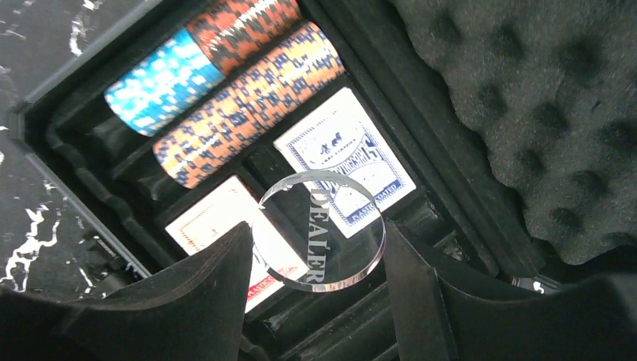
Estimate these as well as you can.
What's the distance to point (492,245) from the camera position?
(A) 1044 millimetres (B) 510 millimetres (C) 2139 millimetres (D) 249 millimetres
D

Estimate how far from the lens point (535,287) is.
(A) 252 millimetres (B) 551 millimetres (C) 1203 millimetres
A

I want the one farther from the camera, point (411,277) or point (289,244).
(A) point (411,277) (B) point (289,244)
B

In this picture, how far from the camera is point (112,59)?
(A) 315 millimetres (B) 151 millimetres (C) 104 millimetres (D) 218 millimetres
D

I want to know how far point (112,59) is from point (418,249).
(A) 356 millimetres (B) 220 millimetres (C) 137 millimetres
B

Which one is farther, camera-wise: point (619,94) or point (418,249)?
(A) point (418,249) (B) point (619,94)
B

